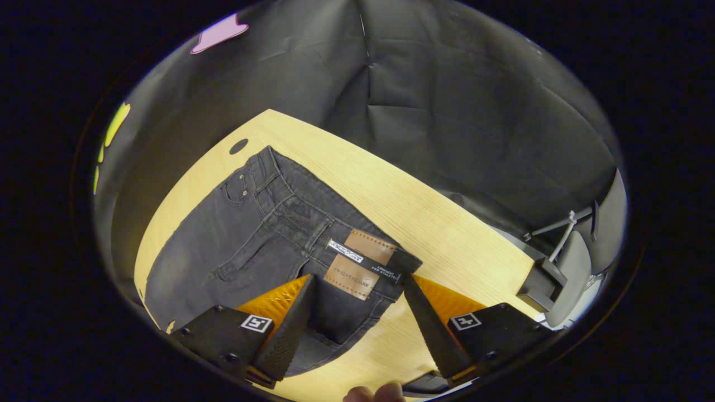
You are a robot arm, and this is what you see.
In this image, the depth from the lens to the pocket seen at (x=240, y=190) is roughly 22.5 cm.
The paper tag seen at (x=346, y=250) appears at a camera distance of 15.6 cm.
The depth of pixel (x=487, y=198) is 82.6 cm.
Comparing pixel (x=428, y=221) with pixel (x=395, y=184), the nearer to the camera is pixel (x=428, y=221).
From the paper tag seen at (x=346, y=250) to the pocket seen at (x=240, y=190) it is 19.4 cm.
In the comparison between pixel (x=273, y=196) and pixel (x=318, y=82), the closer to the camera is pixel (x=273, y=196).
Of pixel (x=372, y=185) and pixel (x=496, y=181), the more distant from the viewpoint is pixel (x=496, y=181).
